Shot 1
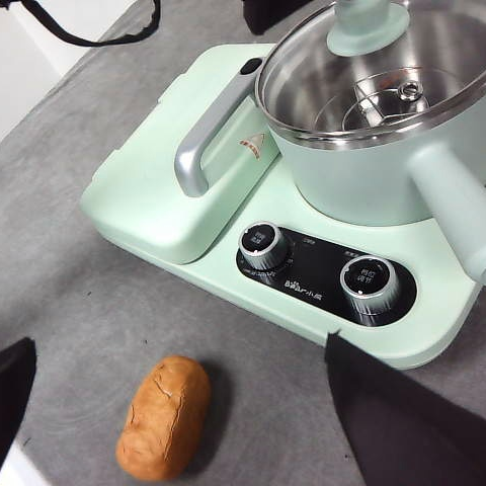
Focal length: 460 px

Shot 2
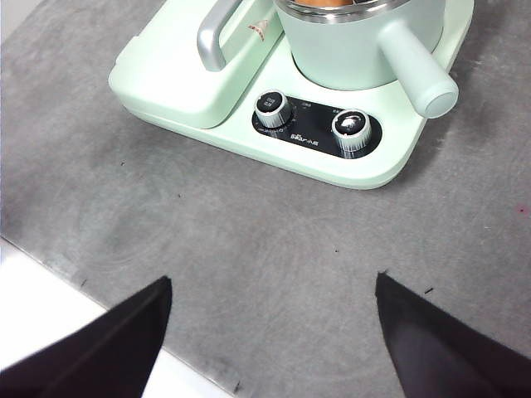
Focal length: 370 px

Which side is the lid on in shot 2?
left
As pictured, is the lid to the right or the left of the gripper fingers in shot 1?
right
